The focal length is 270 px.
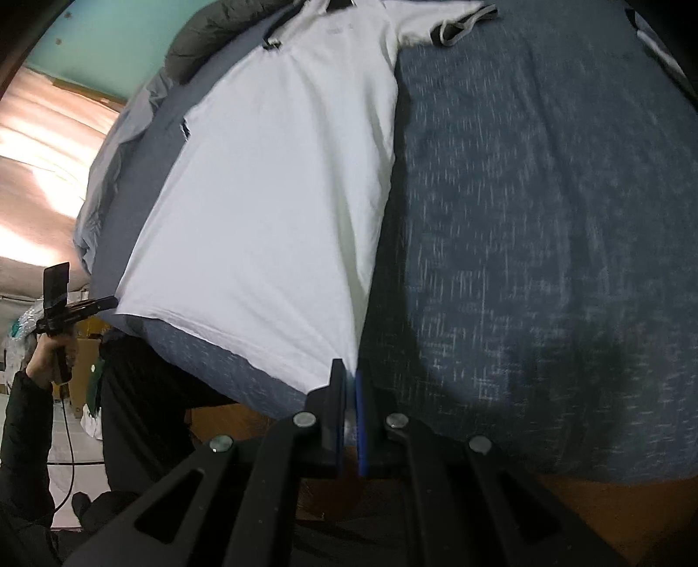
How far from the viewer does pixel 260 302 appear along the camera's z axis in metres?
0.213

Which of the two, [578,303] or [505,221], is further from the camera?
[505,221]

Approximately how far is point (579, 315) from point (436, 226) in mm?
110

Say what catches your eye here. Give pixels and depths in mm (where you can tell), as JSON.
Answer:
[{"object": "grey blanket", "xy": [114, 174]}, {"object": "shirt", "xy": [279, 196], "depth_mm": 226}]

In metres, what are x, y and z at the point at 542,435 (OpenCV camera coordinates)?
(0.110, 0.078, 0.109)

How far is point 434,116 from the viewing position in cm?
19.4

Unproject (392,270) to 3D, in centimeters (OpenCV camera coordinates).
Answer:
(2.9, -1.9, 17.9)

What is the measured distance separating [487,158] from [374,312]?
143 millimetres

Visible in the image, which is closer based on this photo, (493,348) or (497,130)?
(493,348)

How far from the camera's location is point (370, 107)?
7.83 inches

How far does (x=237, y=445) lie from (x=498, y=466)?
0.271 ft

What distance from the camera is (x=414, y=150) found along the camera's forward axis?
0.195 m

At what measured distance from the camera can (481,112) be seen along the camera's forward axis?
6.74 inches

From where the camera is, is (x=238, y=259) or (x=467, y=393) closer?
(x=467, y=393)

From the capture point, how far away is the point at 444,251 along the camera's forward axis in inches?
6.41

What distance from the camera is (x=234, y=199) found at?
25.6 cm

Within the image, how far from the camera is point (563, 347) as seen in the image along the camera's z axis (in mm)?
111
